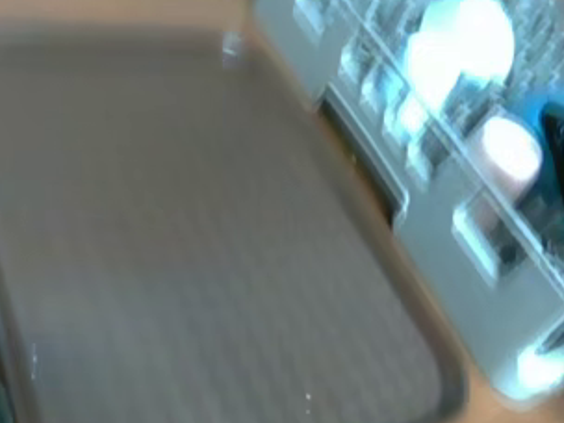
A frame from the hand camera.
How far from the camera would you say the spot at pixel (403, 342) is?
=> approximately 0.449 meters
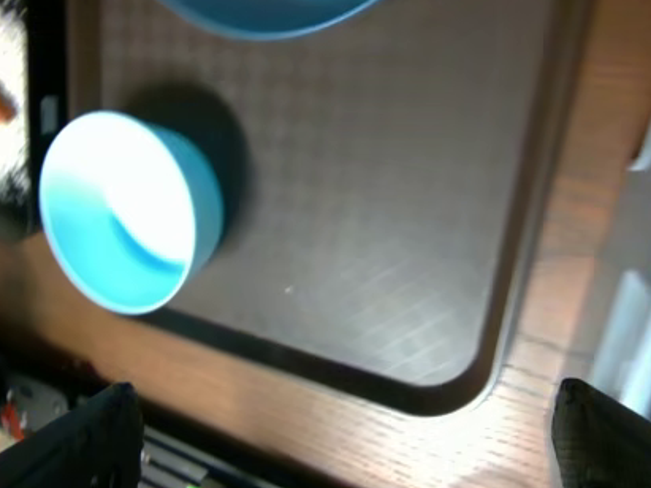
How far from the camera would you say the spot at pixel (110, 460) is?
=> approximately 0.081 meters
